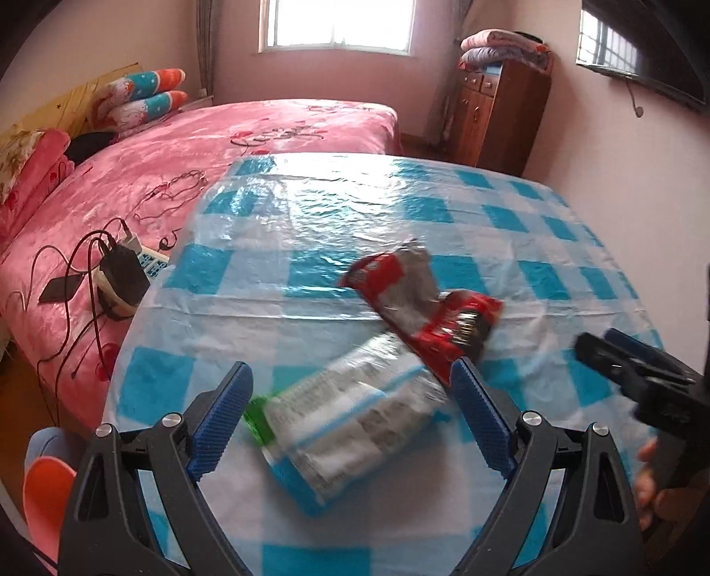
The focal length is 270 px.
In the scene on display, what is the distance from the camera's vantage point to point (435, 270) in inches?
9.05

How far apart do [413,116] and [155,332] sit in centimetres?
259.7

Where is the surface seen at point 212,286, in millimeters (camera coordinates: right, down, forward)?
(-112, -2, 201)

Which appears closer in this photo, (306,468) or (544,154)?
(306,468)

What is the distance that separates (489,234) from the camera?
0.278 m

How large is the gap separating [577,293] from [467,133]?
1697 mm

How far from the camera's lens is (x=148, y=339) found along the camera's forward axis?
0.528ft

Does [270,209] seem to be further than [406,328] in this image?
Yes

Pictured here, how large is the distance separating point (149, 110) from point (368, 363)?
204.4 cm

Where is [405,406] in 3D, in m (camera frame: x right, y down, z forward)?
(0.026, 0.056, 0.120)

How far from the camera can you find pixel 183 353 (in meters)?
0.160

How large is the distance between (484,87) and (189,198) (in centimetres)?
162.4

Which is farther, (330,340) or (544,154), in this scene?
(544,154)

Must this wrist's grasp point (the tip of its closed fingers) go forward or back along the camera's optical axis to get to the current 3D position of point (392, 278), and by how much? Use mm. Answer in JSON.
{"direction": "forward", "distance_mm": 48}

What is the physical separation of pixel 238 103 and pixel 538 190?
177.9 cm

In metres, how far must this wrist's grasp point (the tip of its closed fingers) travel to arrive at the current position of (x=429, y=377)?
0.043

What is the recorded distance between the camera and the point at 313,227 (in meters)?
0.261

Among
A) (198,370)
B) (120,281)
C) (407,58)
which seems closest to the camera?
(198,370)

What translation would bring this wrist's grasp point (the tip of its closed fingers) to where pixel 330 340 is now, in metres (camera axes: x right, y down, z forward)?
(-0.013, -0.001, 0.047)

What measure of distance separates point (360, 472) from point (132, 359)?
6.83 inches

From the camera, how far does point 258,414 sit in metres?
0.130

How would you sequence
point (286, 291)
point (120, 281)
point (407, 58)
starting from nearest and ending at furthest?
point (286, 291)
point (120, 281)
point (407, 58)

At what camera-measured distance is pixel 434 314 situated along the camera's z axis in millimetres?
178

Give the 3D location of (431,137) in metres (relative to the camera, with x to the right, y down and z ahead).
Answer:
(0.738, -1.395, 2.141)

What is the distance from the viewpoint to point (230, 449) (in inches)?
4.84

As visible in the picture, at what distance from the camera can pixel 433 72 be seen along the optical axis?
1.716 metres

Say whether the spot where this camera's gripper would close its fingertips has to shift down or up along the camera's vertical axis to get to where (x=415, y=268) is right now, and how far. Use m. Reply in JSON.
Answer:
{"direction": "up", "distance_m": 0.049}
